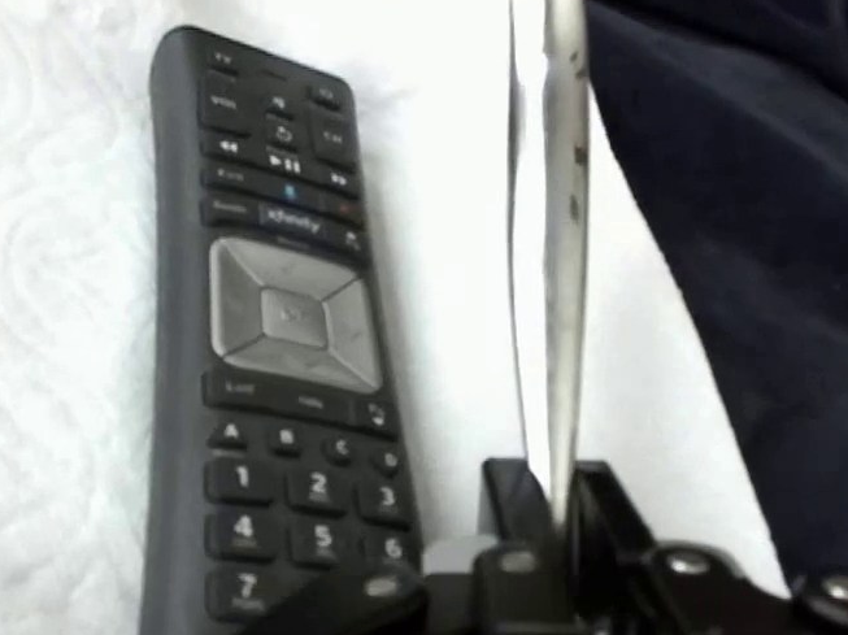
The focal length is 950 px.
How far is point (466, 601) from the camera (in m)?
0.125
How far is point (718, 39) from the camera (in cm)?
33.1
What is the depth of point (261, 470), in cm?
16.5
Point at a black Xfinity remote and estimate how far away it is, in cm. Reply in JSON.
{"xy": [283, 482], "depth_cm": 16.6}
